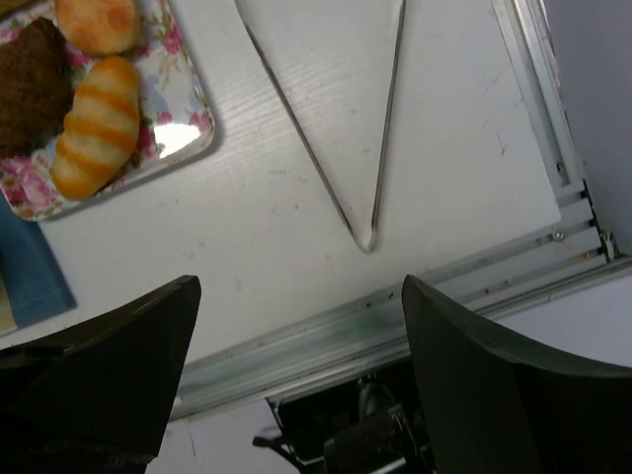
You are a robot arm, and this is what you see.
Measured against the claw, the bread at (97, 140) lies left.
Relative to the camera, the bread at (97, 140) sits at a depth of 12.6 inches.
